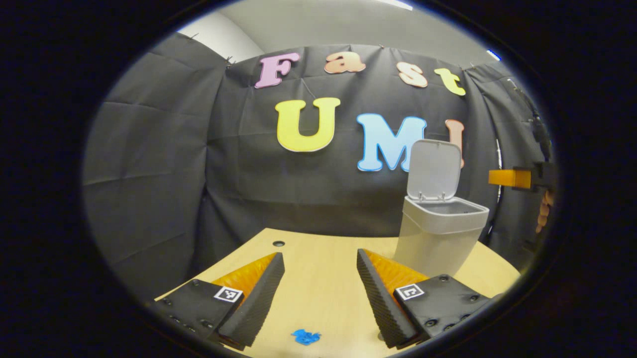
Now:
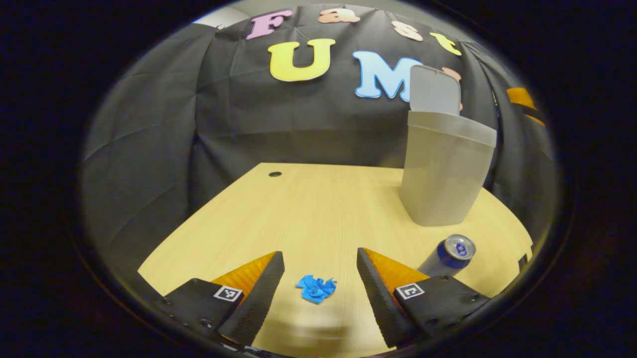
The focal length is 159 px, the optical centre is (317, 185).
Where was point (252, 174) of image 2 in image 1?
[257, 239]
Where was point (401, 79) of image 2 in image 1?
[403, 146]
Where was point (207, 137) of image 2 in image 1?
[216, 195]
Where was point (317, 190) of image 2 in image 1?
[314, 267]
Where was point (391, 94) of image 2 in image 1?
[392, 165]
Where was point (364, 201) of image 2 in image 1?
[355, 279]
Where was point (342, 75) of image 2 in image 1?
[345, 145]
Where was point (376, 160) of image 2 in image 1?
[374, 232]
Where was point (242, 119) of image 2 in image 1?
[249, 184]
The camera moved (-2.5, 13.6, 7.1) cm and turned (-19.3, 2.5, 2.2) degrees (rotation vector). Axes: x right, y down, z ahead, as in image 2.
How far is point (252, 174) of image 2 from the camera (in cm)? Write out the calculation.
Same point in image 1: (257, 239)
Lens distortion: too large to triangulate
Depth ~ 68.0 cm
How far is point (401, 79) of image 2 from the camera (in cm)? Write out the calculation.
Same point in image 1: (403, 146)
Lens distortion: too large to triangulate
Depth ~ 52.4 cm
